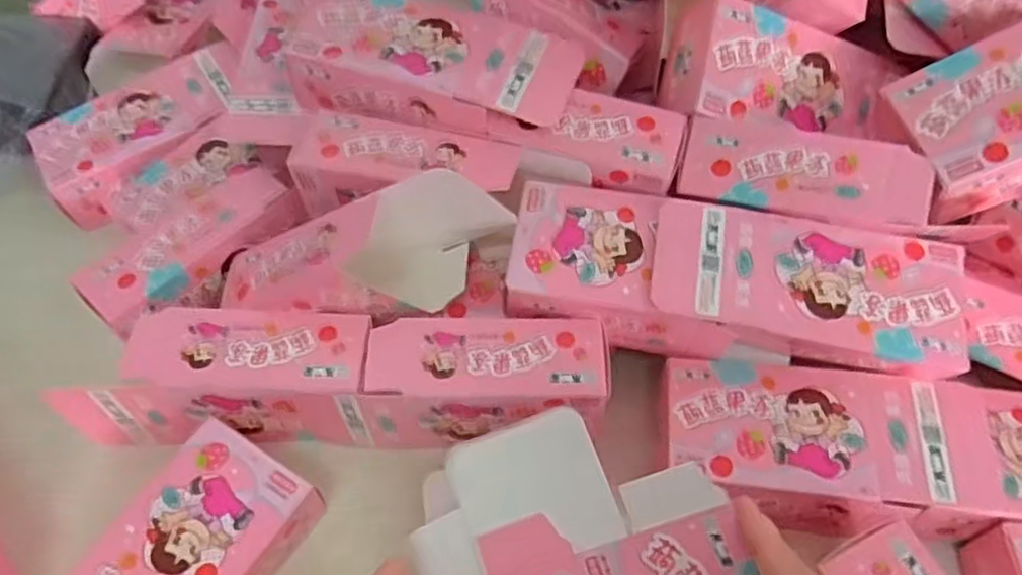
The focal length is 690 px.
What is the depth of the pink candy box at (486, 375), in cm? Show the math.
Endpoints: (362, 382), (610, 382)
True size ~ 13.7 cm
Apparent size = 610 - 362 = 248 px
Distance = focal length * true size / apparent size = 690 * 13.7 / 248 = 38.1 cm
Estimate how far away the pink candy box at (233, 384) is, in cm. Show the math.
Endpoints: (122, 369), (361, 381)
True size ~ 13.4 cm
Apparent size = sqrt((361 - 122)**2 + (381 - 369)**2) = 239 px
Distance = focal length * true size / apparent size = 690 * 13.4 / 239 = 38.7 cm
